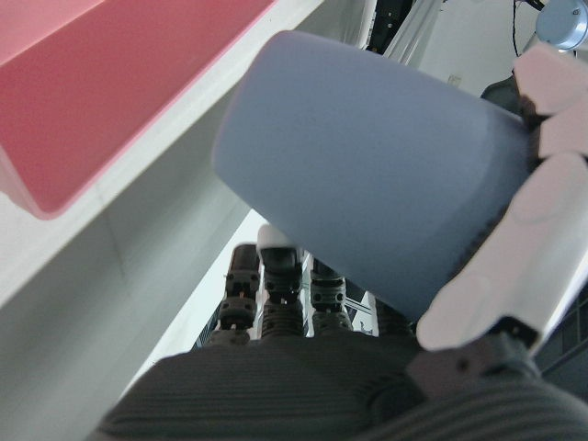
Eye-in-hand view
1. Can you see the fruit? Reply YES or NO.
NO
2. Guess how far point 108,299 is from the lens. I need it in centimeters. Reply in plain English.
50.0 cm from the camera.
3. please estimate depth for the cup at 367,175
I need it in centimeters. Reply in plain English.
It's about 10.9 cm away.
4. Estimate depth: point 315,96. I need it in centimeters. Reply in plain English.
Maybe 11.4 cm.
